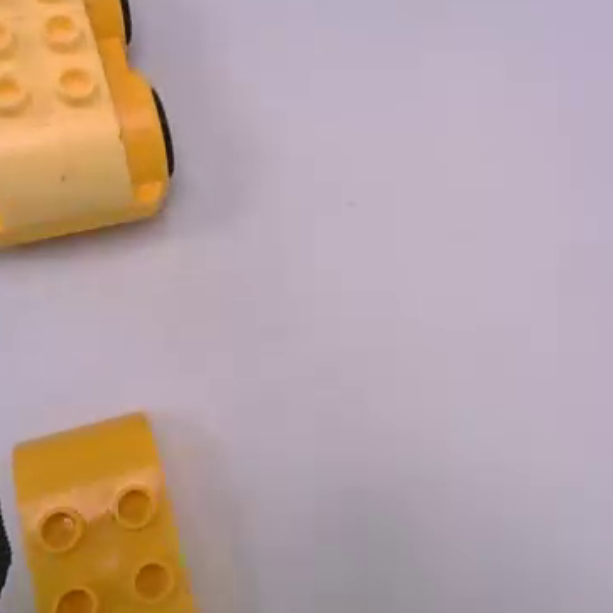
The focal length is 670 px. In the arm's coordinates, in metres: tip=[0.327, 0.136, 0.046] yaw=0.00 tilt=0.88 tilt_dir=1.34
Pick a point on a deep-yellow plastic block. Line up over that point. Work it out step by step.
Deep-yellow plastic block: pixel (117, 612)
Going straight down, the gripper lands at: (234, 537)
Offset right in the image ≈ -0.028 m
Offset up in the image ≈ -0.015 m
Image right, in the arm's axes = (cos(yaw), sin(yaw)) = (cos(0.00), sin(0.00)) = (1.000, 0.000)
Image up, in the arm's axes = (-sin(yaw), cos(yaw)) = (0.000, 1.000)
Move = offset right × image right + offset up × image up = -0.028 × (1.000, 0.000) + (-0.015) × (0.000, 1.000) = (-0.028, -0.015) m
Target = tip + move = (0.327, 0.136) + (-0.028, -0.015) = (0.299, 0.121) m
Length of the move = √((-0.028)² + (-0.015)²) = 0.032 m
Lined up already (within 0.02 m)? 0.032 ≥ 0.02, so no
